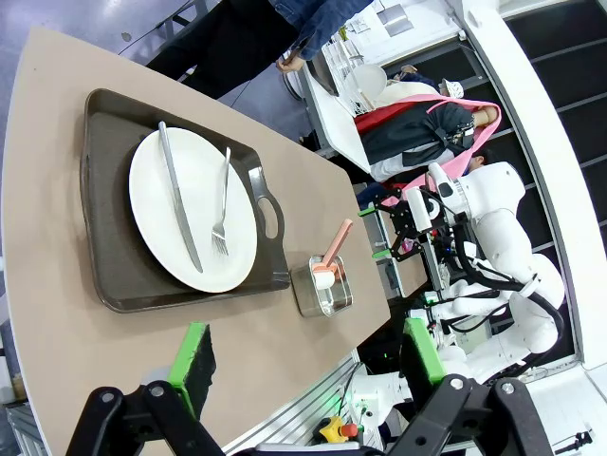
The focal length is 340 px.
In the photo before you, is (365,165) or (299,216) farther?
(365,165)

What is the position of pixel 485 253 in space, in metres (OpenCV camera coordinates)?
(0.362, 0.040, 0.618)

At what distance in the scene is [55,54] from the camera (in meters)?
0.331

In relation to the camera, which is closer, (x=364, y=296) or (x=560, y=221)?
(x=364, y=296)

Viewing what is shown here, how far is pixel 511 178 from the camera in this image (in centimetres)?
57.8

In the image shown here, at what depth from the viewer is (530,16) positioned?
10.932 ft

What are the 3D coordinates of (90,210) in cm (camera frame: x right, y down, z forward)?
(-24.0, -2.6, 33.9)

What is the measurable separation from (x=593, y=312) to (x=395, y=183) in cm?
345.5

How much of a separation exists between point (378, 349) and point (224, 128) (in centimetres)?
191.1

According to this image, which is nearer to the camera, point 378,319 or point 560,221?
point 378,319

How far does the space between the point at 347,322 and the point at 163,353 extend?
0.579 metres

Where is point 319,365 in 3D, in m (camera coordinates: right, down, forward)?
(0.034, 0.273, 0.678)

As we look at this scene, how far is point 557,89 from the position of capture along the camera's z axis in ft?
10.767

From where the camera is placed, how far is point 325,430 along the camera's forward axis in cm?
80.3

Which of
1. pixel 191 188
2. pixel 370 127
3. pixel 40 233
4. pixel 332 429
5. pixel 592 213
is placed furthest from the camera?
pixel 592 213

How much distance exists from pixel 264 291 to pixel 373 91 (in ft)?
6.275

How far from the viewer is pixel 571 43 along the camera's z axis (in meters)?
3.064

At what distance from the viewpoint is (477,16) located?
3.745m

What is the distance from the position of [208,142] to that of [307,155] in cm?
48.7

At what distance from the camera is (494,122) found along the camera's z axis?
1852 mm

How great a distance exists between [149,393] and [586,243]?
15.452 ft

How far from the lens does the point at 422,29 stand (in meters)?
4.419

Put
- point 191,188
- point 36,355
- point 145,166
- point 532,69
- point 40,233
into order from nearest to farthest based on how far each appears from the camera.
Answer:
point 36,355
point 40,233
point 145,166
point 191,188
point 532,69
